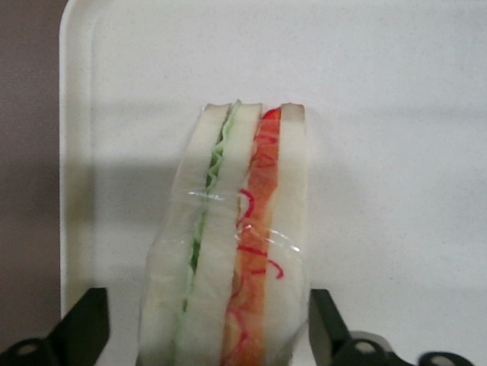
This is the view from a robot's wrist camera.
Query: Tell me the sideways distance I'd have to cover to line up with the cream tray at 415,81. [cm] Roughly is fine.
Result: right 10 cm
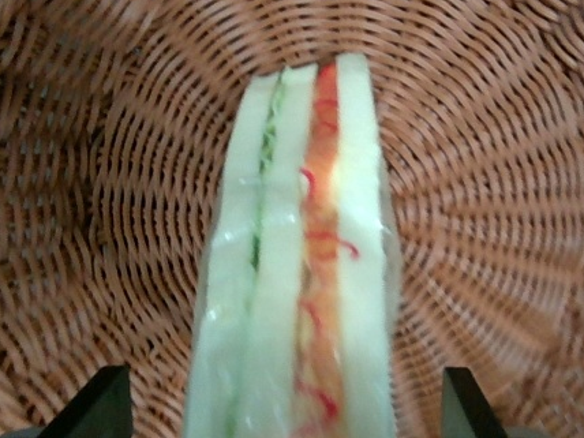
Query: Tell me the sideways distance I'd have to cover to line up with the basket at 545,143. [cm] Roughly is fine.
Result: right 10 cm
